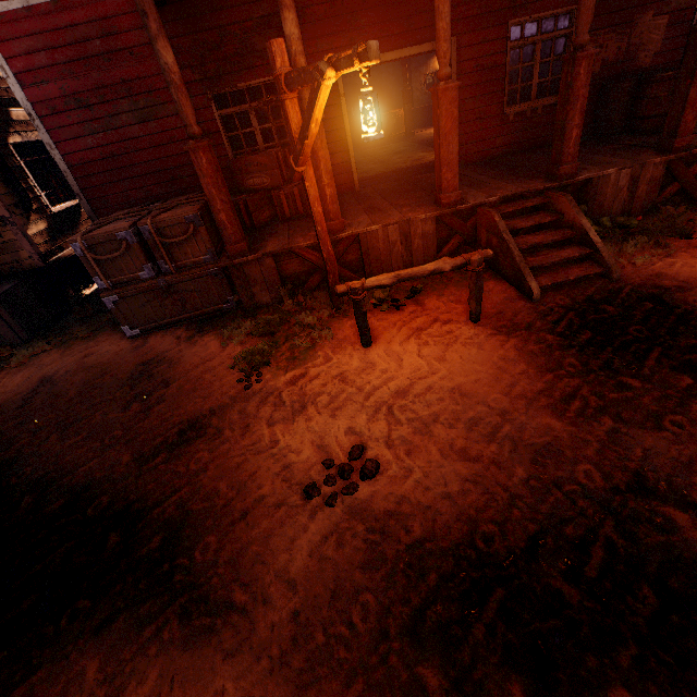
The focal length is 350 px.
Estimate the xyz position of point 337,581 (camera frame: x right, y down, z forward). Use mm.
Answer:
(-82, 1658, 2484)

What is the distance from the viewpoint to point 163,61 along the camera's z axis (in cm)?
438

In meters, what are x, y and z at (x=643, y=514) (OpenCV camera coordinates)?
(2.08, 1.17, 2.46)

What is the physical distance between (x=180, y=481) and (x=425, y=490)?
2384mm

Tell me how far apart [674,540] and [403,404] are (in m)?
2.22

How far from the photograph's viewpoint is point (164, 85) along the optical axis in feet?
21.6

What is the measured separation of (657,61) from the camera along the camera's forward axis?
754 cm

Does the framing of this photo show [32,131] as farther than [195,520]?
Yes

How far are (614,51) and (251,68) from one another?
753 centimetres

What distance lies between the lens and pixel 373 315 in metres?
5.38

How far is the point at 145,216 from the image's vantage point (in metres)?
6.07

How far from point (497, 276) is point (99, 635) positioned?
240 inches

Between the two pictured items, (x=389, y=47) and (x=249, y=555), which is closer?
(x=249, y=555)

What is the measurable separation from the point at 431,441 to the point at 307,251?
3880 millimetres

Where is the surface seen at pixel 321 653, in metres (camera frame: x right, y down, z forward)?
(-0.17, 1.90, 2.17)

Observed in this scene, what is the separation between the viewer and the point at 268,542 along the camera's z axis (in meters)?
2.80

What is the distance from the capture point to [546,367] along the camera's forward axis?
3.79 metres

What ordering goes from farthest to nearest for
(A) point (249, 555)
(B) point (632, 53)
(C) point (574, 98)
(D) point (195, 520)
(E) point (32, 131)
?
(E) point (32, 131) → (B) point (632, 53) → (C) point (574, 98) → (D) point (195, 520) → (A) point (249, 555)

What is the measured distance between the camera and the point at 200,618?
245 cm

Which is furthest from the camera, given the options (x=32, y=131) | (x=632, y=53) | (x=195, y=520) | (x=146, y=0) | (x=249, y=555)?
(x=32, y=131)

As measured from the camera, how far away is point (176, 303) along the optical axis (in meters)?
6.20

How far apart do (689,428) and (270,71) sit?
27.3ft

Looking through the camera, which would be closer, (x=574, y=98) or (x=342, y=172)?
(x=574, y=98)
